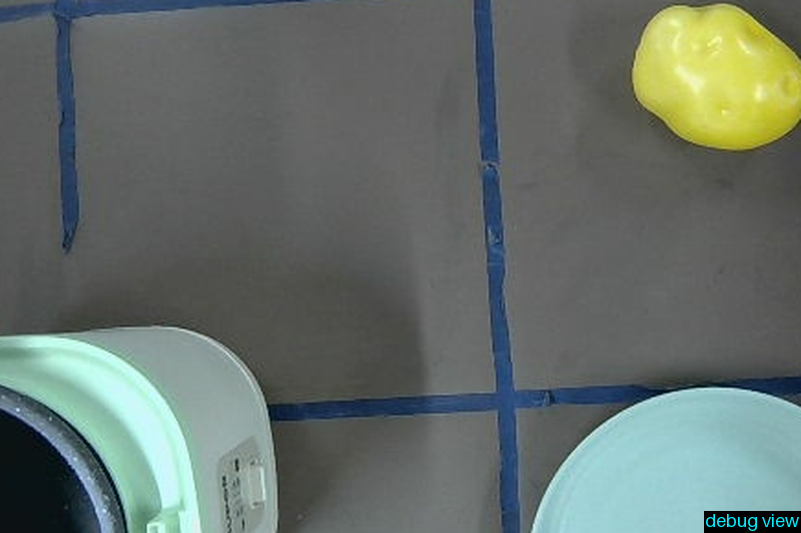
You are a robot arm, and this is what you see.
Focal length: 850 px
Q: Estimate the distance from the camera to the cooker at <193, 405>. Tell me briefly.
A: About 35.4 cm.
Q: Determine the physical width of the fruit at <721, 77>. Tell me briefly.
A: About 9.4 cm across.
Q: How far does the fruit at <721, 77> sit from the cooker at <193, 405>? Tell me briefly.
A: Looks like 29.5 cm.
